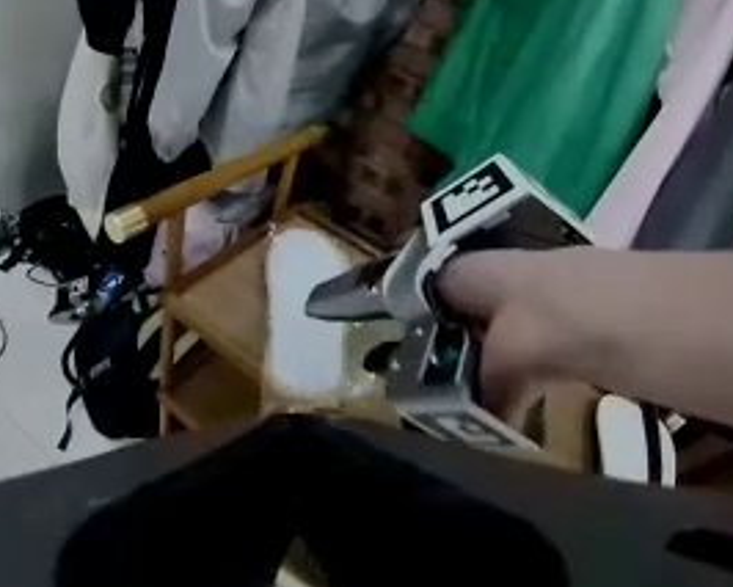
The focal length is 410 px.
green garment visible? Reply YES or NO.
YES
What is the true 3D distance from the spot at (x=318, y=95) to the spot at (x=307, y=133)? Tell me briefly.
Straight line: 203 millimetres.
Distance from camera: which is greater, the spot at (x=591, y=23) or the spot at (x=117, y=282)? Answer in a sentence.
The spot at (x=117, y=282) is the more distant one.
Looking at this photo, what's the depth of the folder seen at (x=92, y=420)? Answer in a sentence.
I can't find the folder in this picture.
